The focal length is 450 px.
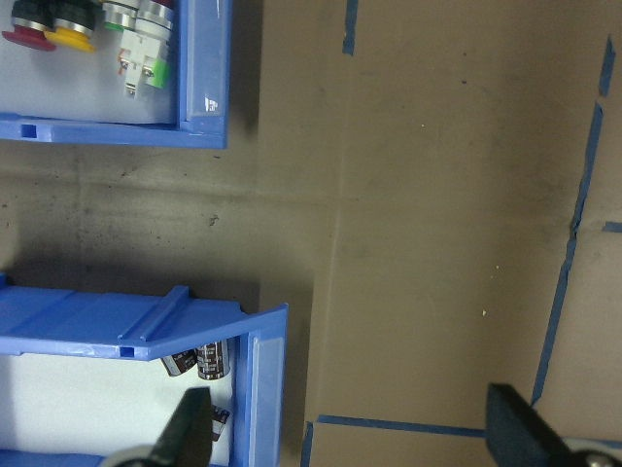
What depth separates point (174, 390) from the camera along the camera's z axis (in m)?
0.451

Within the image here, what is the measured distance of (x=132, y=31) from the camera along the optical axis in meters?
0.356

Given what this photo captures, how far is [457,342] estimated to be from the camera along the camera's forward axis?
45.5 cm

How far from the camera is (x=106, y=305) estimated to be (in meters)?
0.417

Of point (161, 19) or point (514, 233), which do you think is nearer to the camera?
point (161, 19)

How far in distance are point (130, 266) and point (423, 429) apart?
1.138ft

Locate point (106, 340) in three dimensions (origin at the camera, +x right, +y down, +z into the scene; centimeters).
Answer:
(-15.7, 8.1, 33.9)

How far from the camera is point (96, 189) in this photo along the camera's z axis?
430 millimetres

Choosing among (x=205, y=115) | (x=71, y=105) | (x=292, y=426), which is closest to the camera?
(x=205, y=115)

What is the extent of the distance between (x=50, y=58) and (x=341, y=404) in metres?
0.431

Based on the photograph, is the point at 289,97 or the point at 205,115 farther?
the point at 289,97

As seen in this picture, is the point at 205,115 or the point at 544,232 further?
the point at 544,232

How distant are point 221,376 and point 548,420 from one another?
343 millimetres

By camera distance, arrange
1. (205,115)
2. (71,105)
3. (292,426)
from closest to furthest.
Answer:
(205,115) → (71,105) → (292,426)

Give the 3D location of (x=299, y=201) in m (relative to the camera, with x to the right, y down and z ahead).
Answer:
(-0.014, -0.029, 0.427)

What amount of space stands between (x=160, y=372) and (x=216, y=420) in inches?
2.88

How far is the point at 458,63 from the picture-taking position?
1.304 ft

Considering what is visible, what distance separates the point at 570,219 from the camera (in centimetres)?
42.5

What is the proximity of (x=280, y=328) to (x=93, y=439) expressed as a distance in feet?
0.853

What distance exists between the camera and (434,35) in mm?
393

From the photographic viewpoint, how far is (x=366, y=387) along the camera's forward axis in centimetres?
46.9

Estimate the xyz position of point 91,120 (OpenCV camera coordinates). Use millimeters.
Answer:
(-201, -102, 405)

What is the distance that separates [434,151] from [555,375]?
263mm
